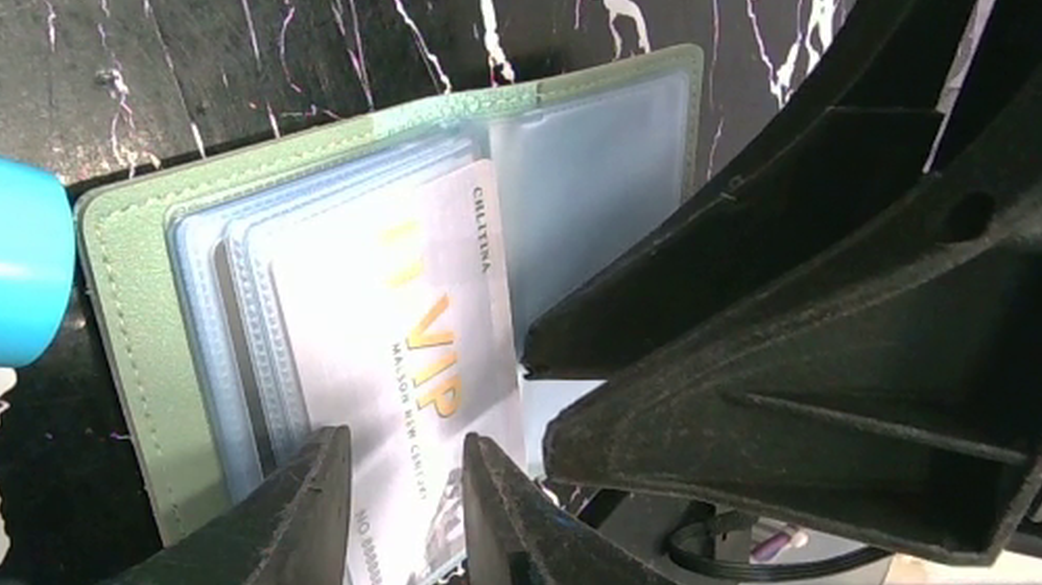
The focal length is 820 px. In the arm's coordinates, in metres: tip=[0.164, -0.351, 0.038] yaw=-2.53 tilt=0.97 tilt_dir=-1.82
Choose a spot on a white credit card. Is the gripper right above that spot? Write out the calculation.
White credit card: at (393, 283)
Spot straight below the gripper: (364, 438)
Error right in the picture ≈ 0.007 m
Error up in the picture ≈ 0.029 m
Picture right, in the arm's axes = (cos(yaw), sin(yaw)) = (cos(-2.53), sin(-2.53)) = (-0.819, -0.574)
Picture up, in the arm's axes = (-sin(yaw), cos(yaw)) = (0.574, -0.819)
Move = error right × picture right + error up × picture up = 0.007 × (-0.819, -0.574) + 0.029 × (0.574, -0.819) = (0.011, -0.028) m
Goal = tip + move = (0.164, -0.351) + (0.011, -0.028) = (0.175, -0.379) m
Distance to move = √(0.011² + (-0.028)²) = 0.030 m
Lined up (within 0.02 m)? 0.030 ≥ 0.02, so no
